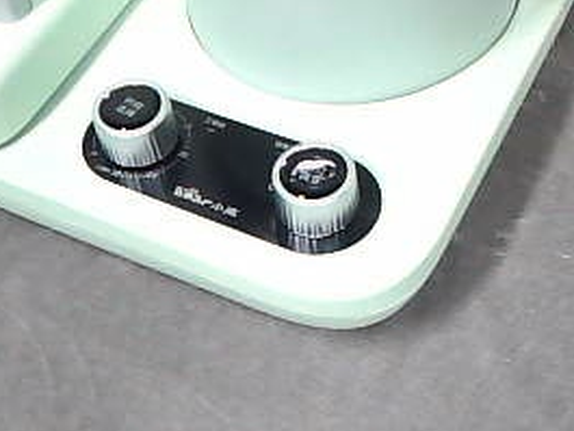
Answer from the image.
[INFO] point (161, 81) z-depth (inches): 17.4
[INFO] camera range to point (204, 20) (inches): 16.9
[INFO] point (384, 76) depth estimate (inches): 16.2
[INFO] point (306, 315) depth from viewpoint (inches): 15.0
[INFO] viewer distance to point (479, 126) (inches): 16.1
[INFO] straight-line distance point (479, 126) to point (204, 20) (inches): 5.0
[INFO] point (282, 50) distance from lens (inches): 16.0
